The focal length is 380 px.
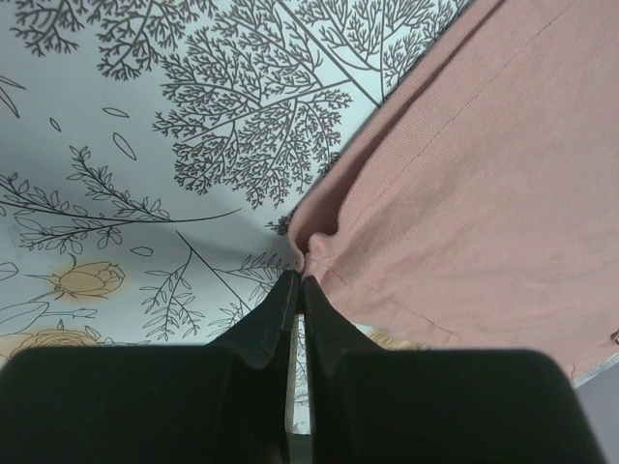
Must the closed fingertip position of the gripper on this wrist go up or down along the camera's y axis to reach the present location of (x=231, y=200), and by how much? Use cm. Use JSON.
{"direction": "up", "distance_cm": 3.0}

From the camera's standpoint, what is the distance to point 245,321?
0.10 metres

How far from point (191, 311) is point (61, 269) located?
2.04 inches

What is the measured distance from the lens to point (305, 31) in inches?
3.88

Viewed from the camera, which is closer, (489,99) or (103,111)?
(103,111)

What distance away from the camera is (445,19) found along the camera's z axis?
0.363 feet

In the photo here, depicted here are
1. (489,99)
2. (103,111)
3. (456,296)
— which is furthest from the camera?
(456,296)

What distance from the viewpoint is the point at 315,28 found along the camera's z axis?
9.9 centimetres

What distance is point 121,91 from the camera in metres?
0.09

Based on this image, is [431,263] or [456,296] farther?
[456,296]

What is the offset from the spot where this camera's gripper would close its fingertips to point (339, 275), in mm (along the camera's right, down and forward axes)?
(18, 0, 21)

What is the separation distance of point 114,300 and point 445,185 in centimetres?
13.7

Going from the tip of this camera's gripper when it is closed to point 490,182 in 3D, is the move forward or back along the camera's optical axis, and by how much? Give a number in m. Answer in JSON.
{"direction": "forward", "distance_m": 0.019}

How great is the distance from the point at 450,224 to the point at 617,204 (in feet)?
0.42

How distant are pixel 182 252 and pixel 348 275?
0.07 m

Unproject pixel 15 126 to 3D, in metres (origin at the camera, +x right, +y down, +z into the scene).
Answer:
(-0.068, -0.026, 0.089)

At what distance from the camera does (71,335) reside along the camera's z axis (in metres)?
0.14

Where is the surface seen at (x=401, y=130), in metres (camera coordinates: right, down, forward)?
(0.034, -0.036, 0.131)

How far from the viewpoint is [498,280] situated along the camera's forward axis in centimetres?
23.5

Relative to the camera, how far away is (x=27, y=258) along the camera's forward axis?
4.45 inches

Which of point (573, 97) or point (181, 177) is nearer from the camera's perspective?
point (181, 177)

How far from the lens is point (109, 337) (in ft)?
0.49

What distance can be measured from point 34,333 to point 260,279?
0.08m

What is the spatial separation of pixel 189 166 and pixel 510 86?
0.12m

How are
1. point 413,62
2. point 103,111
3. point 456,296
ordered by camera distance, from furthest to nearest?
point 456,296 → point 413,62 → point 103,111

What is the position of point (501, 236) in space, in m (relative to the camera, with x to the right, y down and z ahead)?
(0.107, 0.000, 0.203)

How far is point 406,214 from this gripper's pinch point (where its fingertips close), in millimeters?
54
